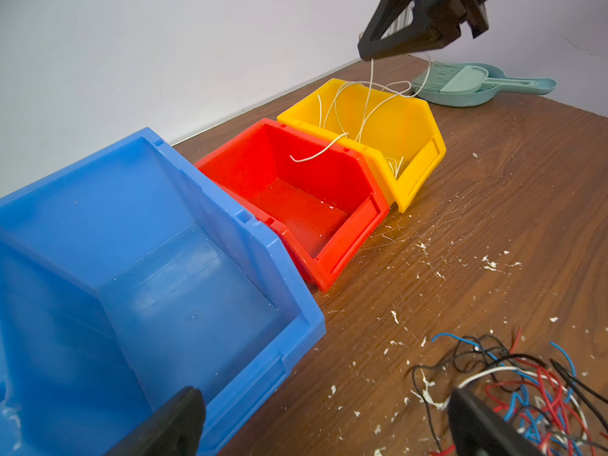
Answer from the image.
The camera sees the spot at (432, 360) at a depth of 20.5 cm.
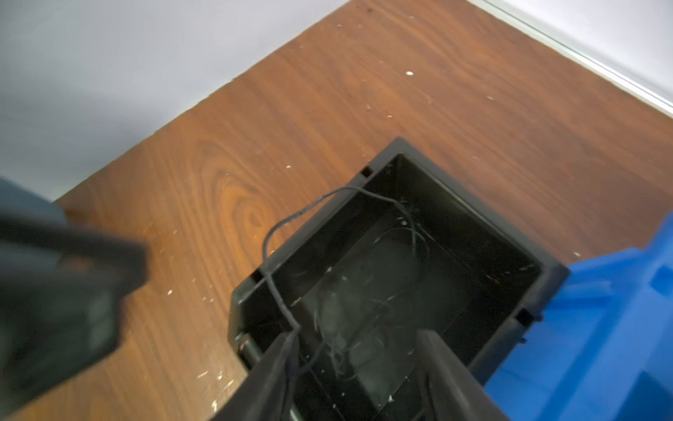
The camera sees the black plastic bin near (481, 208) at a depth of 14.2 cm.
